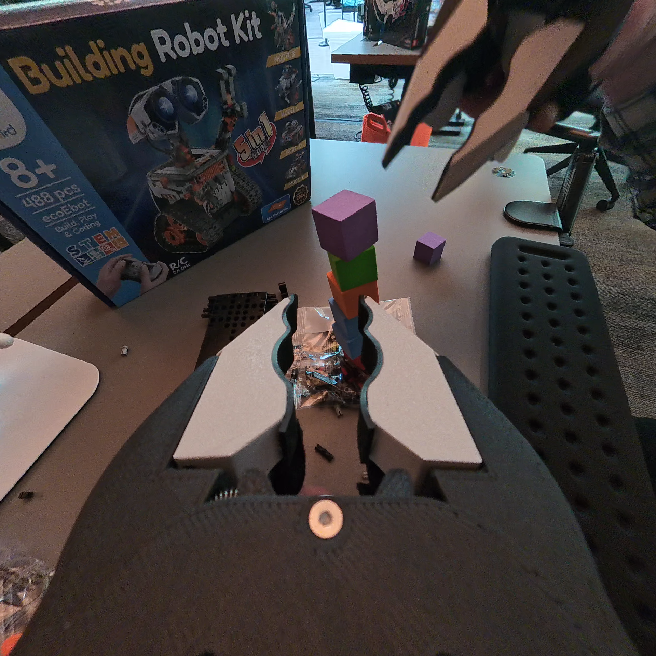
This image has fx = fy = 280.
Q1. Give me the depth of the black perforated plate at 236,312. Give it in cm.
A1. 28.5 centimetres

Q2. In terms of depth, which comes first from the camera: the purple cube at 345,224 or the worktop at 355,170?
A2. The purple cube

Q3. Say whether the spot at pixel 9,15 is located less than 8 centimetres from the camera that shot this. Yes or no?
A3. No

